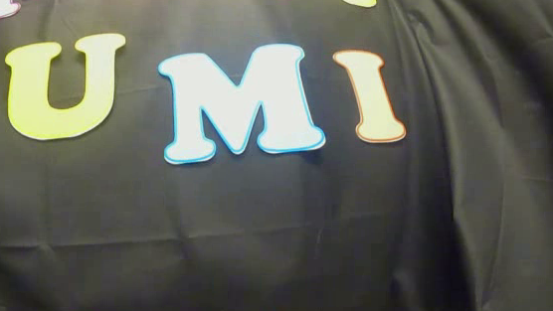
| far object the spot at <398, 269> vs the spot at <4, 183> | The spot at <398, 269> |
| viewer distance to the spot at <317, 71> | 790 millimeters |
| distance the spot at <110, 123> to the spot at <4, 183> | 312 millimeters |
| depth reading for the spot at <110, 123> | 661 millimeters |
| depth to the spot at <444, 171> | 770 millimeters |
